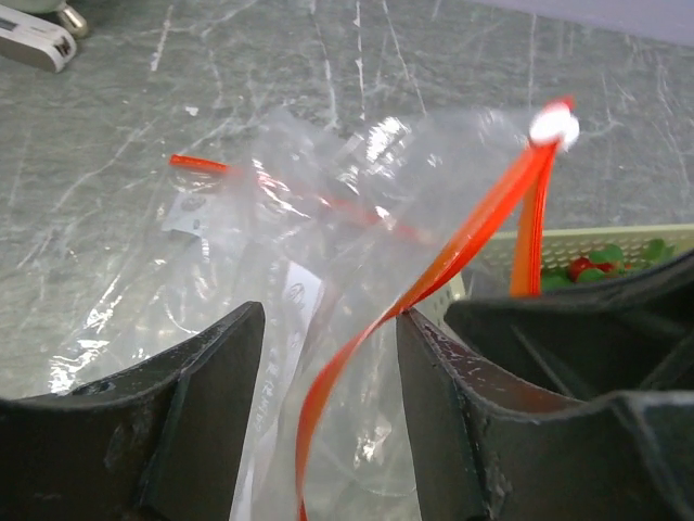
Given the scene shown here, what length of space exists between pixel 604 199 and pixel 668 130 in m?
0.193

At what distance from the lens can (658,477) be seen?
3.4 cm

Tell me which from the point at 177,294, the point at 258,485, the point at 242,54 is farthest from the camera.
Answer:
the point at 242,54

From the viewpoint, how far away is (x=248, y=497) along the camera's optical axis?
0.301m

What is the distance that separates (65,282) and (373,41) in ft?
1.427

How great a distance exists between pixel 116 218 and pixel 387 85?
1.086 ft

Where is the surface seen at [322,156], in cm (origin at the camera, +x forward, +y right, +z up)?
(43.7, -2.4, 11.0)

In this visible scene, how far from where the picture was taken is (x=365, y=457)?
0.329 meters

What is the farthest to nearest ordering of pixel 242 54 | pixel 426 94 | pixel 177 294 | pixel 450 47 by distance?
1. pixel 450 47
2. pixel 426 94
3. pixel 242 54
4. pixel 177 294

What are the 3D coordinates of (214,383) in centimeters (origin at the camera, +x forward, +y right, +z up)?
(9.9, -3.1, -2.8)

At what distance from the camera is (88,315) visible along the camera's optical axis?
328 millimetres

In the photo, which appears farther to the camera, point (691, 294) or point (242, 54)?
point (242, 54)

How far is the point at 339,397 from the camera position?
13.49 inches

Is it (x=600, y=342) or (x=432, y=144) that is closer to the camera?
(x=600, y=342)

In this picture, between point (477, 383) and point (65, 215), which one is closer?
point (477, 383)

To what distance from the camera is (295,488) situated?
0.309 m

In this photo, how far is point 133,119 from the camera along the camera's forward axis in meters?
0.410

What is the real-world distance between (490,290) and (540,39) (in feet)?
1.444

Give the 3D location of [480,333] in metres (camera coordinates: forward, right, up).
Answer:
(0.184, 0.058, -0.030)

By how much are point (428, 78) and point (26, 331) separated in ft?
1.596

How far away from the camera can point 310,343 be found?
35.4 centimetres

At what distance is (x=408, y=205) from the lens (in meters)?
0.431

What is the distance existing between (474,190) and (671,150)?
32.5 cm
